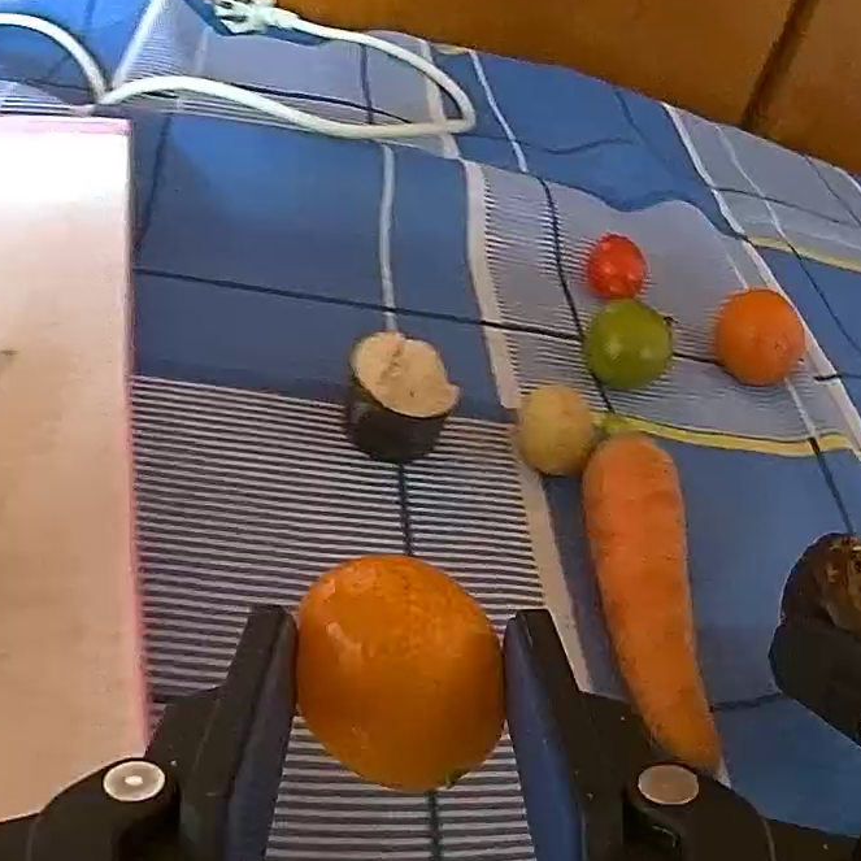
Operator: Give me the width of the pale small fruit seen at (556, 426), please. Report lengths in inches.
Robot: About 1.0 in.
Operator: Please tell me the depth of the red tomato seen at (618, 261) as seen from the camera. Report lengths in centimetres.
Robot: About 31.8 cm.
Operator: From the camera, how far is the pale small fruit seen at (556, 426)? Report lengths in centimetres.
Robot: About 24.1 cm.
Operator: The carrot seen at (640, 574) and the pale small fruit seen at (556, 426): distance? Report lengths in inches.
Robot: About 2.2 in.
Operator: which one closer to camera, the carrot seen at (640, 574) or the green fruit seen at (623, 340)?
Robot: The carrot.
